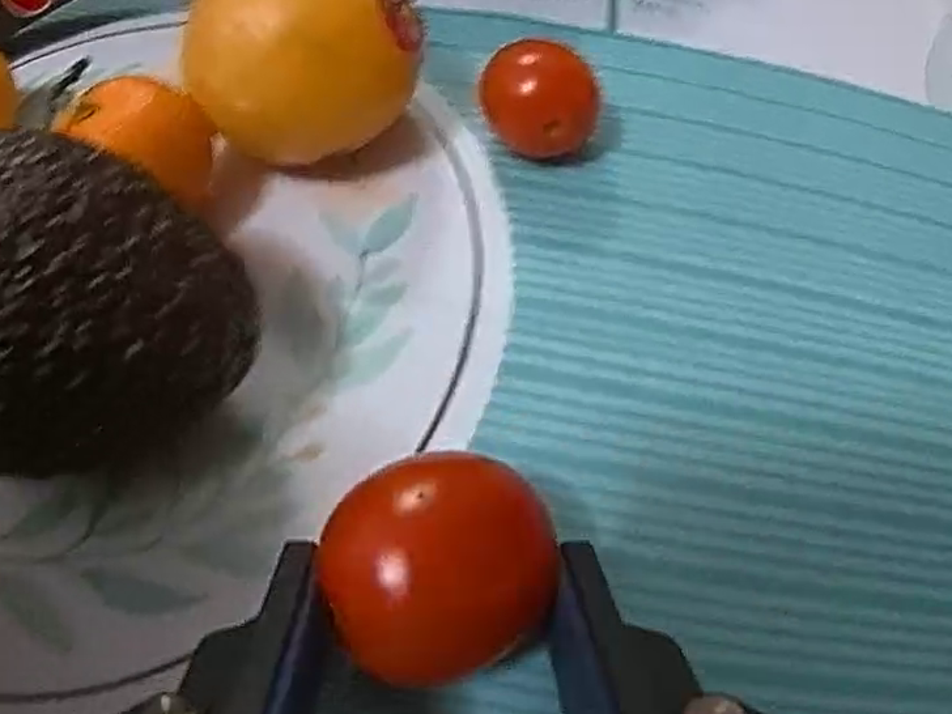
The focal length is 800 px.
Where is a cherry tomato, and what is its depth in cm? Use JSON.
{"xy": [436, 556], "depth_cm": 10.4}
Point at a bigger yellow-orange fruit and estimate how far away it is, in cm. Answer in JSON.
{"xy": [305, 37], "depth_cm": 15.0}
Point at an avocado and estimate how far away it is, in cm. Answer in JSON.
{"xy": [43, 314], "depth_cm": 10.5}
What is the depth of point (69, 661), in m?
0.121
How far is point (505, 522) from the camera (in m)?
0.109
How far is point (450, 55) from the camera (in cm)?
20.7
